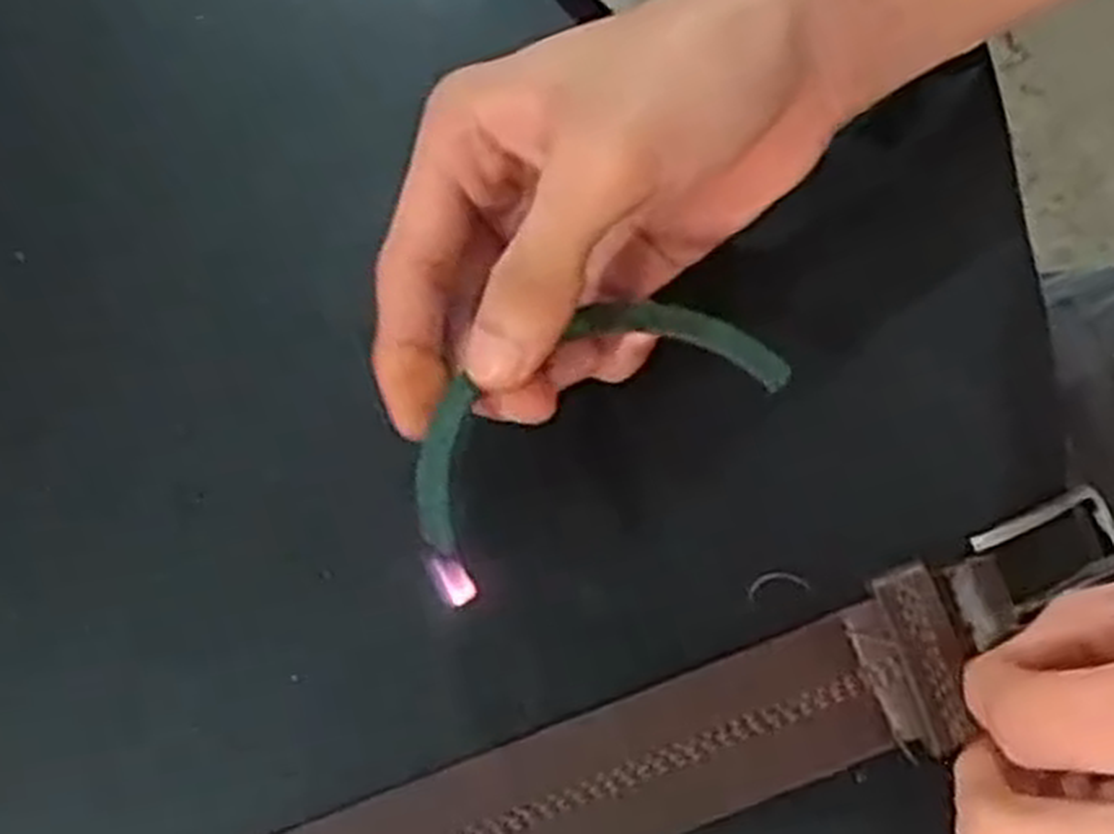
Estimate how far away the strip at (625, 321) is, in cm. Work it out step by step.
Opposite edges: (431, 582), (770, 348)
True size ≈ 9.2 cm
Apparent size = √((770 - 431)² + (582 - 348)²) = 412 px
Focal length ≈ 1110 px
Depth = focal length × true size / apparent size = 1110 × 9.2 / 412 = 24.8 cm
